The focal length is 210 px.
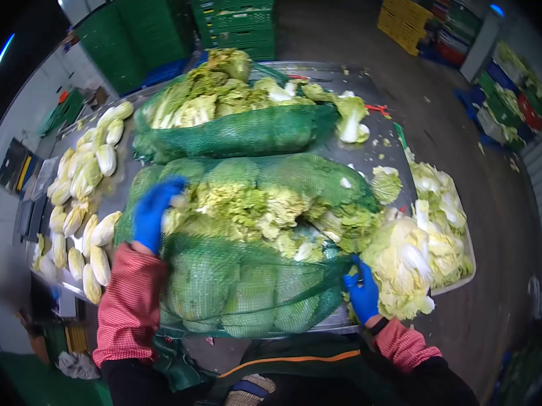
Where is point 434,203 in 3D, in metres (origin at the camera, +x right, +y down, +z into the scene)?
(0.668, -0.005, 0.658)

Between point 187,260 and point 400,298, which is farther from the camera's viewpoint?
point 400,298

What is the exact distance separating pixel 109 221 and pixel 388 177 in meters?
0.860

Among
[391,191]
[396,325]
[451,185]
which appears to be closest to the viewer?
[396,325]

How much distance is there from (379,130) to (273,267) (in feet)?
2.025

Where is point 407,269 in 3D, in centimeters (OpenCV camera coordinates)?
(34.0, 16.3, 41.9)

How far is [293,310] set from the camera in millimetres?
417

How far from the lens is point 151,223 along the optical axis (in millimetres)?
280

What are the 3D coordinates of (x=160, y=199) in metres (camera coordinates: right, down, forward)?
(-0.169, -0.006, 0.284)

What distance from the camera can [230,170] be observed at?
1.538 ft

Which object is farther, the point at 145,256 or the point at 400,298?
the point at 400,298

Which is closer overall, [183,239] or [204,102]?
[183,239]

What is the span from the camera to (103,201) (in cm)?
75.9

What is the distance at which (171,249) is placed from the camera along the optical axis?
1.130 ft

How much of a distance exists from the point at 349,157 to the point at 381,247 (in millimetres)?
325

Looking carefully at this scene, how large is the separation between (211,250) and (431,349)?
0.494 metres

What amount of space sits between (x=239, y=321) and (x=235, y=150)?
0.447 metres

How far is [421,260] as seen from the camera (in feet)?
1.346

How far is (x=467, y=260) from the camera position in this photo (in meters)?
0.591

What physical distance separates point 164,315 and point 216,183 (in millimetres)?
350

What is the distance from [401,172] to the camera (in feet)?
2.004

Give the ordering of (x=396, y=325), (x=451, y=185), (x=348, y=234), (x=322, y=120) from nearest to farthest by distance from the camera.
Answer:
(x=396, y=325)
(x=348, y=234)
(x=322, y=120)
(x=451, y=185)

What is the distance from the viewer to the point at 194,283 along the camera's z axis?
1.100 feet
